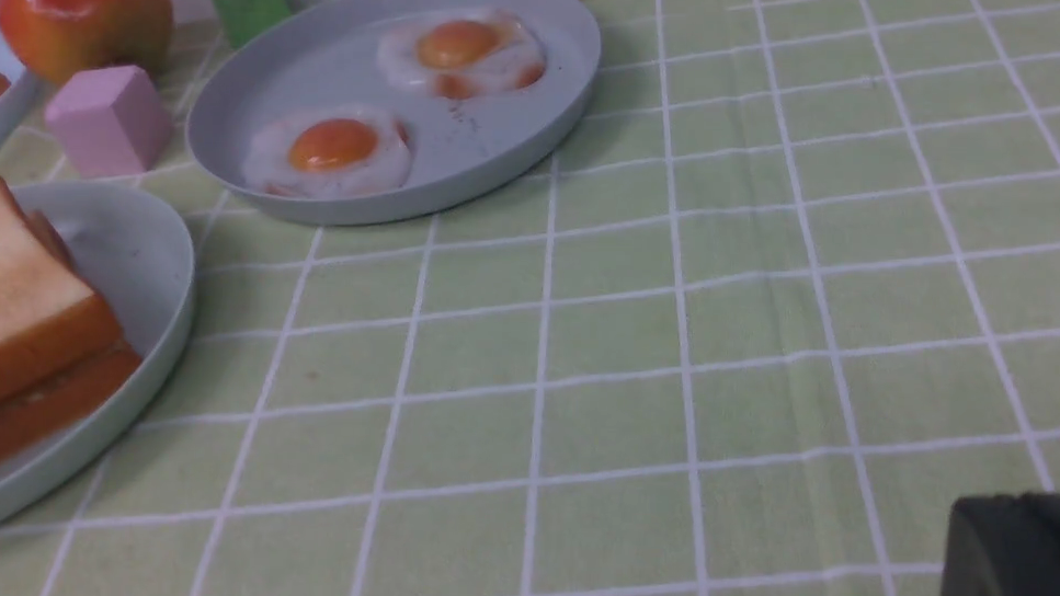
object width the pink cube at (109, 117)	4.7 cm
